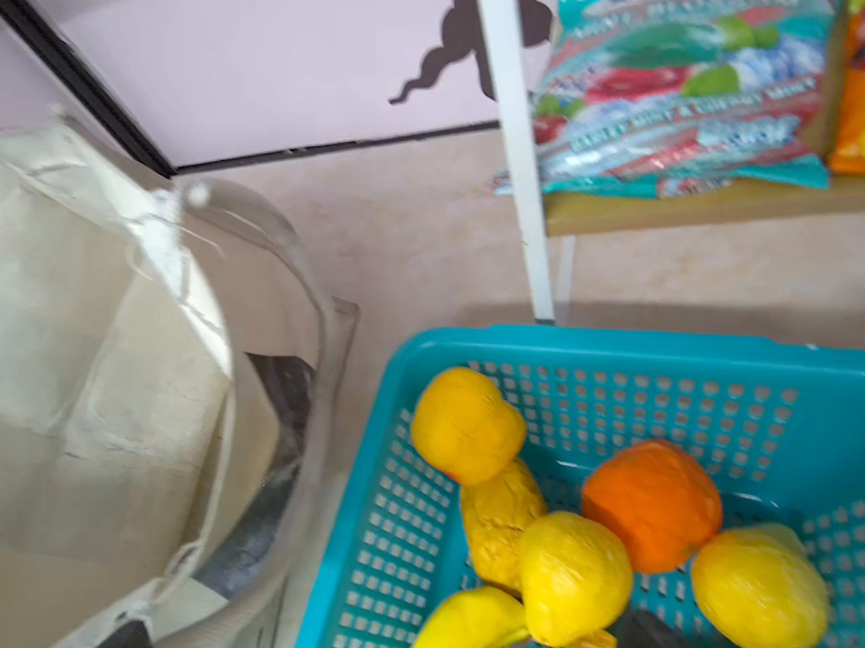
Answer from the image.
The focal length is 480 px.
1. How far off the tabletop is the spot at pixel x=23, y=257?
about 22.3 cm
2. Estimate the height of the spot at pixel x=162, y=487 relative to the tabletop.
about 4.2 cm
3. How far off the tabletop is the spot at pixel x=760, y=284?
about 0.0 cm
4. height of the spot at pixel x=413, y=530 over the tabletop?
about 4.6 cm
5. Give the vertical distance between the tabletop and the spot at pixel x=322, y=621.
about 10.1 cm
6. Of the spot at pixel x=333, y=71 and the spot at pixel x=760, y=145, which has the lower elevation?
the spot at pixel x=333, y=71
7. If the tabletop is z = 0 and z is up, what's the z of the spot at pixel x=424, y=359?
about 9.8 cm
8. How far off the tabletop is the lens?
about 34.8 cm
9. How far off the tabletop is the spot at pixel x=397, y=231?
about 0.0 cm
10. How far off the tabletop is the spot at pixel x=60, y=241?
about 21.3 cm
